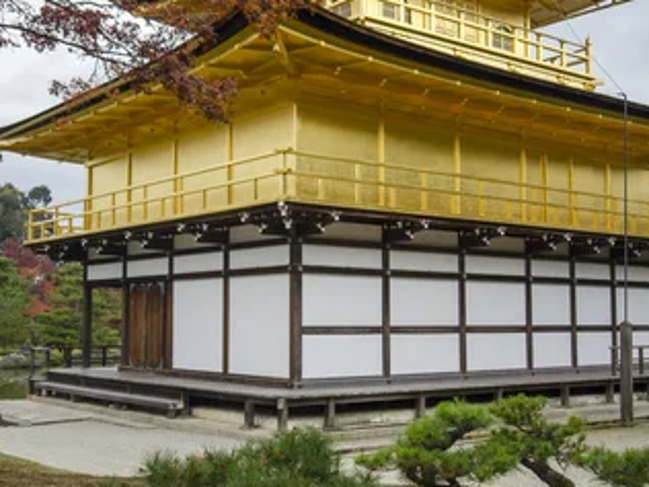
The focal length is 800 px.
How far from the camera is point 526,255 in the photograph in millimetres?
18201

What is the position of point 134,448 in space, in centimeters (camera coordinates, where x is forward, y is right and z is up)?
(1281, -306, -330)

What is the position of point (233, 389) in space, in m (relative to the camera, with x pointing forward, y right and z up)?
(14.57, -1.67, -2.66)

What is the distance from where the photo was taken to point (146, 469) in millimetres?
3962

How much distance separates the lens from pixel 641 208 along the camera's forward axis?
2220cm

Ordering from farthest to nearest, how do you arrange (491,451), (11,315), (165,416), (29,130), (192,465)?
(11,315) > (29,130) > (165,416) > (491,451) > (192,465)

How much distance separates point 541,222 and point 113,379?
407 inches

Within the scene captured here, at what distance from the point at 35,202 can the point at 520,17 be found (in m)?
65.0

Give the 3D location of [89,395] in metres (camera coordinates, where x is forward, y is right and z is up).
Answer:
(17.84, -5.30, -3.42)

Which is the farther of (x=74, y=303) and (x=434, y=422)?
(x=74, y=303)

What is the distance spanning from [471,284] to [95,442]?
8.29 meters

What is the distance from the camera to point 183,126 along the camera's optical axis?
59.4 ft

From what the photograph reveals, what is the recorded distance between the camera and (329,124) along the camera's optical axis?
15.7 metres

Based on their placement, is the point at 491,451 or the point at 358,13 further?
the point at 358,13

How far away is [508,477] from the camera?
10359 mm

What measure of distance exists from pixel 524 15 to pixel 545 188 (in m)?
6.83

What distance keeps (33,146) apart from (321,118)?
974 cm

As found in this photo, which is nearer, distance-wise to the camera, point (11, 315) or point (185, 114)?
point (185, 114)

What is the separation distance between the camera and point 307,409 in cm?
1415

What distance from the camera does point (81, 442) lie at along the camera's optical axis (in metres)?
13.3

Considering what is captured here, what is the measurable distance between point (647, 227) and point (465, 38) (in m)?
7.21

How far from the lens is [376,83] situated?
15.3 meters

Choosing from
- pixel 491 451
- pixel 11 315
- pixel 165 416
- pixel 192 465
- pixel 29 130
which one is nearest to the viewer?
pixel 192 465
